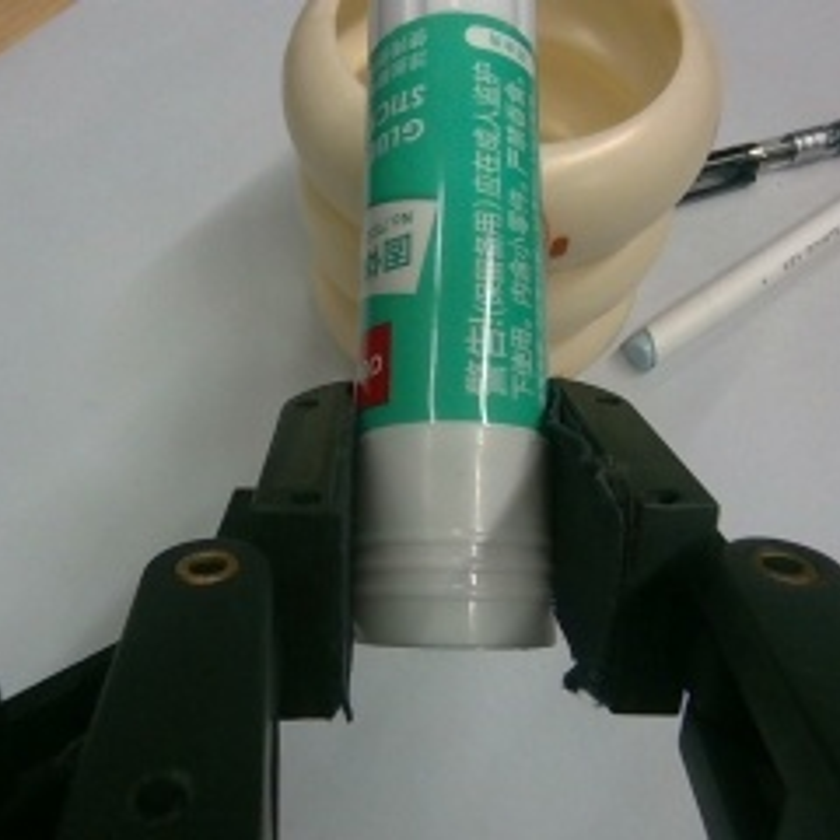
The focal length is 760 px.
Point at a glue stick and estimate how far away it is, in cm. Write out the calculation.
Position in the image: (453, 376)
Opposite edges: (362, 323), (544, 323)
Apparent size = 544 − 362 = 182 px
Actual size ≈ 2.4 cm
Distance = focal length × actual size / apparent size = 760 × 2.4 / 182 = 10.0 cm
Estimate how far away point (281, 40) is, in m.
0.312
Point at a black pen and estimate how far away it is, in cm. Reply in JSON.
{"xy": [813, 145], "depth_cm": 27.5}
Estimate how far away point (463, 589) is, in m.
0.088
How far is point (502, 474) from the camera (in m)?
0.093
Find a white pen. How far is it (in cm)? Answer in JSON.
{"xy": [824, 229], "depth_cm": 25.3}
